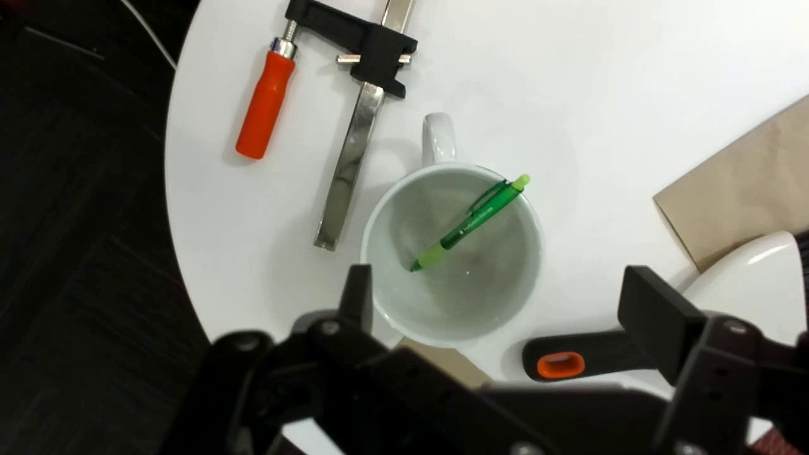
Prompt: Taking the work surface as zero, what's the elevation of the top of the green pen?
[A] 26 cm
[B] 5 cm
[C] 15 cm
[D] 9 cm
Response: [D] 9 cm

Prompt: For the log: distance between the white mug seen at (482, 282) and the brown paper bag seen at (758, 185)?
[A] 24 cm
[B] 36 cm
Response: [A] 24 cm

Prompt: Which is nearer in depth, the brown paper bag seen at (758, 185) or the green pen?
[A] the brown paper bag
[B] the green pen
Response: [B] the green pen

